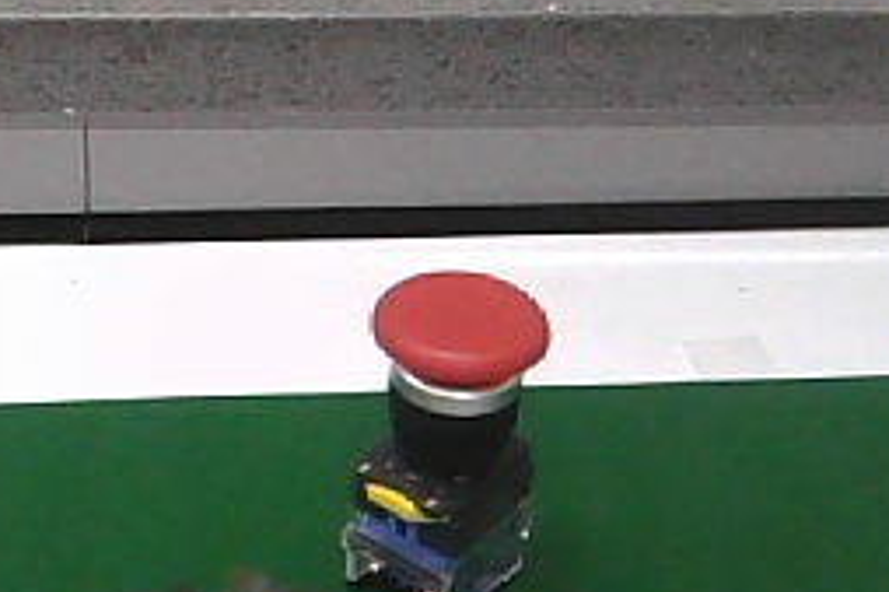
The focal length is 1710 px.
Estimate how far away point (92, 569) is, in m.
0.411
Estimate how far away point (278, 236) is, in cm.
67.4
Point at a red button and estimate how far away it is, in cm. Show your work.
Position in the image: (453, 324)
Edge pixels: (376, 331), (547, 331)
Size in the image = 547 - 376 = 171 px
Real size ≈ 3.5 cm
Depth = focal length × real size / size in the image = 1710 × 3.5 / 171 = 35.0 cm
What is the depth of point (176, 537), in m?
0.421
